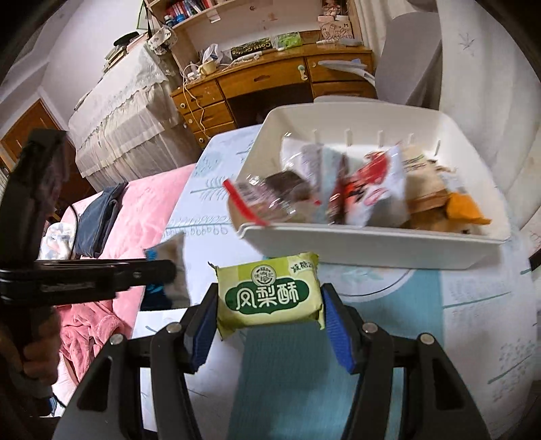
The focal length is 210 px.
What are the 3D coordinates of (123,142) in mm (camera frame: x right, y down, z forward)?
(-1139, -697, 1177)

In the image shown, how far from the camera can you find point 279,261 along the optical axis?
12.2cm

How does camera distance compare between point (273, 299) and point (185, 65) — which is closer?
point (273, 299)

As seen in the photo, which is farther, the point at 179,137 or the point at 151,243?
the point at 179,137

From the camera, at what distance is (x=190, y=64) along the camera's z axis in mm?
980

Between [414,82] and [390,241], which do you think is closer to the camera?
[390,241]

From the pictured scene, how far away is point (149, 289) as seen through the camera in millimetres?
141

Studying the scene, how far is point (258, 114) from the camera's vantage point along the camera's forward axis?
1.40 metres

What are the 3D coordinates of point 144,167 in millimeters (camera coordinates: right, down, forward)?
(-1024, -531, 1390)

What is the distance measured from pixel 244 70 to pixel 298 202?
1.06 m

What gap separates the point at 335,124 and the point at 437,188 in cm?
21.4

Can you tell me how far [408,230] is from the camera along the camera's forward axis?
0.474 feet

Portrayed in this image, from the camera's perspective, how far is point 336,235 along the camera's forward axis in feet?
0.57

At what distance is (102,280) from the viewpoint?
0.08 m

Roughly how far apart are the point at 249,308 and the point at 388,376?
0.253ft

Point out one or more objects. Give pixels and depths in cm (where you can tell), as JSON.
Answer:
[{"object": "white bin", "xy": [372, 244], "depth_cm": 17.3}, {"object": "grey chair", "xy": [409, 54]}, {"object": "wooden desk", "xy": [271, 81], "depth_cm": 88.5}, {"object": "green pineapple-cake packet", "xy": [269, 293], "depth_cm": 11.0}]

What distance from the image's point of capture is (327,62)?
69.2 cm

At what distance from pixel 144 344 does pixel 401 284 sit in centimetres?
24.6
